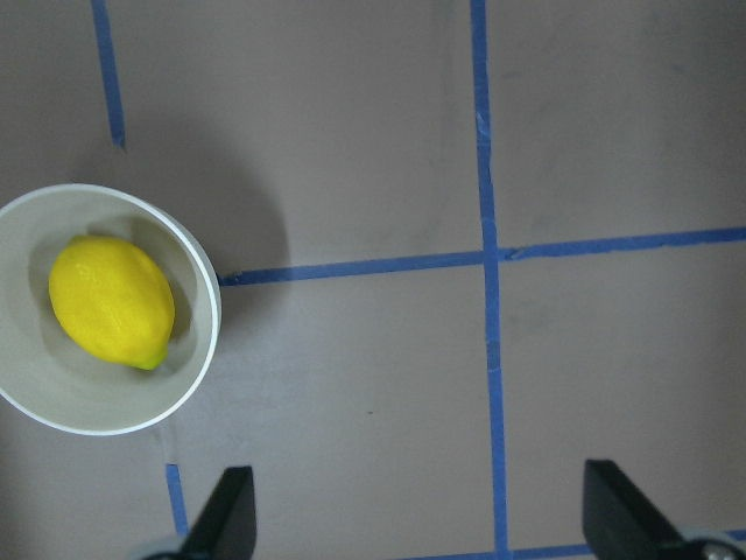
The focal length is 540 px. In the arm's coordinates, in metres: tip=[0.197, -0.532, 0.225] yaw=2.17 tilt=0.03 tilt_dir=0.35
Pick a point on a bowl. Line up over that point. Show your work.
Bowl: pixel (78, 393)
Where the gripper would land: (396, 320)
Error right in the picture ≈ -0.209 m
Error up in the picture ≈ -0.036 m
Picture right, in the arm's axes = (cos(yaw), sin(yaw)) = (cos(2.17), sin(2.17)) = (-0.564, 0.826)
Picture up, in the arm's axes = (-sin(yaw), cos(yaw)) = (-0.826, -0.564)
Move = error right × picture right + error up × picture up = -0.209 × (-0.564, 0.826) + (-0.036) × (-0.826, -0.564) = (0.148, -0.152) m
Goal = tip + move = (0.197, -0.532) + (0.148, -0.152) = (0.345, -0.684) m
Distance to move = √(0.148² + (-0.152)²) = 0.212 m
Lined up to begin with (within 0.02 m)? 0.212 ≥ 0.02, so no
